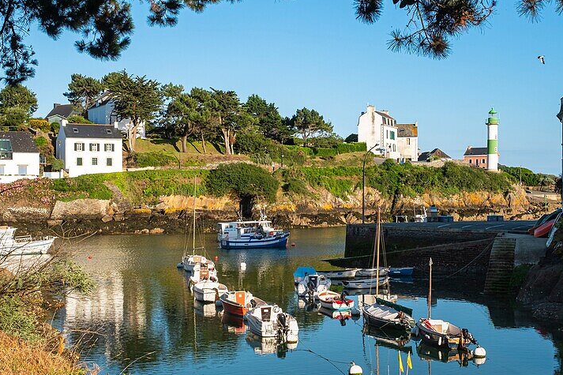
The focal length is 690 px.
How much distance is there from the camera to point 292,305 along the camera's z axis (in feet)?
113

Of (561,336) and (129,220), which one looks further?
(129,220)

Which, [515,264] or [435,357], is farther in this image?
[515,264]

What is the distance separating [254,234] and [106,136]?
2533cm

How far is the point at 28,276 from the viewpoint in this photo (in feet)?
42.1

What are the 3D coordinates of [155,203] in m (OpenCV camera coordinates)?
(-13.42, 1.70, 73.97)

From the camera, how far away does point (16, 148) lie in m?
73.0

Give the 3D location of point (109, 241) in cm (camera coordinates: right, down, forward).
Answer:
(-1480, 470, 5946)

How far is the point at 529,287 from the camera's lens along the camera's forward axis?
33408 mm

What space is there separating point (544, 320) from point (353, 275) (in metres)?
13.3

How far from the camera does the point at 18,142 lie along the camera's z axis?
2897 inches

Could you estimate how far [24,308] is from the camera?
488 inches

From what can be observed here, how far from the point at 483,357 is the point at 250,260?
97.6ft

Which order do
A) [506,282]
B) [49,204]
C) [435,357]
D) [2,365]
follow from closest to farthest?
[2,365]
[435,357]
[506,282]
[49,204]

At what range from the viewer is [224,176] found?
7793 centimetres

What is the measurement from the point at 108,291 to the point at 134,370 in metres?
14.9

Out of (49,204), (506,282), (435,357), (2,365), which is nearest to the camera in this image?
(2,365)

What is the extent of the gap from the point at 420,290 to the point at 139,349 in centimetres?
1924

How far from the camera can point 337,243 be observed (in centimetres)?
6175

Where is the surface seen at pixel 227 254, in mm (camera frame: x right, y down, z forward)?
(-4285, 5371, 55157)

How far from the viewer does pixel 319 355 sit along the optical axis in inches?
964

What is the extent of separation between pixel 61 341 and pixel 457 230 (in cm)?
3641
